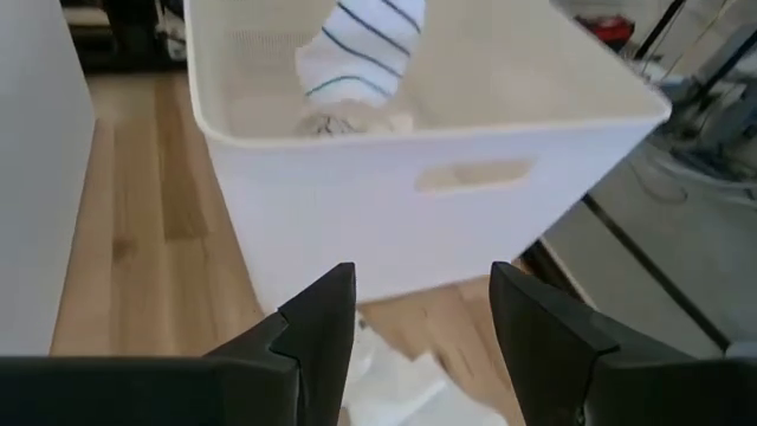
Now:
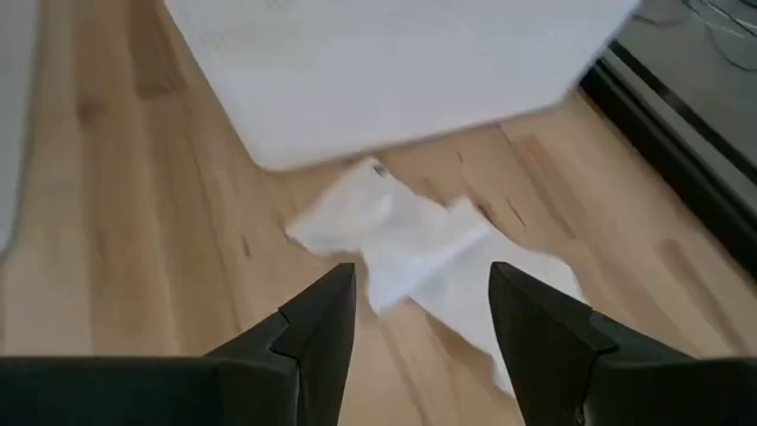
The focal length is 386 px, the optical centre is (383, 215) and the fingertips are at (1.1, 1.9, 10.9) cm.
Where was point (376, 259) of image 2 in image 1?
[358, 410]
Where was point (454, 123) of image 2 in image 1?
[423, 282]
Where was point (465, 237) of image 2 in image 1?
[427, 390]
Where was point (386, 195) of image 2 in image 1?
[367, 350]
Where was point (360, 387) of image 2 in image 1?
out of view
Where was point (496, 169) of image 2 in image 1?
[453, 325]
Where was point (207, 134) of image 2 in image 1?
[222, 275]
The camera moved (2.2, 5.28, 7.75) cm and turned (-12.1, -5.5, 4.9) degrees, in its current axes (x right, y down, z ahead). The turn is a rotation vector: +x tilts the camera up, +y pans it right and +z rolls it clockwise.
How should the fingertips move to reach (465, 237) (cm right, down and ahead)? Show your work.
Same point in image 1: (427, 390)
Lens distortion: small
Without the rotation = (427, 390) rotated by (12.1, 5.5, -4.9) degrees = (472, 296)
Disparity in y = 296 - 237 = 59 px
Pixels from centre = 296 - 215 = 81 px
Depth = (focal length × move down - pixels from centre × move ahead) / disparity = (386 × 5.28 - 81 × 7.75) / 59 = (2038.08 - 627.75) / 59 = 1410.33 / 59 = 23.9 cm
Right of the camera = (x - centre x) × depth / focal length = (465 - 383) × 23.9 / 386 = 5.1 cm
Down from the camera = (y - centre y) × depth / focal length = (237 - 215) × 23.9 / 386 = 1.4 cm
Offset = (right, down, depth) - fingertips = (5.1, 1.4, 23.9) - (1.1, 1.9, 10.9) = (4.0, -0.5, 13.0) cm
Between the fingers? no
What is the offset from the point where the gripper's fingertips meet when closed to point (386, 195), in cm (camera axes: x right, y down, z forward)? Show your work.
Same point in image 1: (367, 350)
Lens distortion: small
Without the rotation = (367, 350) rotated by (12.1, 5.5, -4.9) degrees = (412, 263)
Disparity in y = 263 - 195 = 68 px
Pixels from centre = 263 - 215 = 48 px
Depth = (focal length × move down - pixels from centre × move ahead) / disparity = (386 × 5.28 - 48 × 7.75) / 68 = (2038.08 - 372) / 68 = 1666.08 / 68 = 24.5 cm
Right of the camera = (x - centre x) × depth / focal length = (386 - 383) × 24.5 / 386 = 0.2 cm
Down from the camera = (y - centre y) × depth / focal length = (195 - 215) × 24.5 / 386 = -1.3 cm
Offset = (right, down, depth) - fingertips = (0.2, -1.3, 24.5) - (1.1, 1.9, 10.9) = (-0.9, -3.2, 13.6) cm
Between the fingers? no
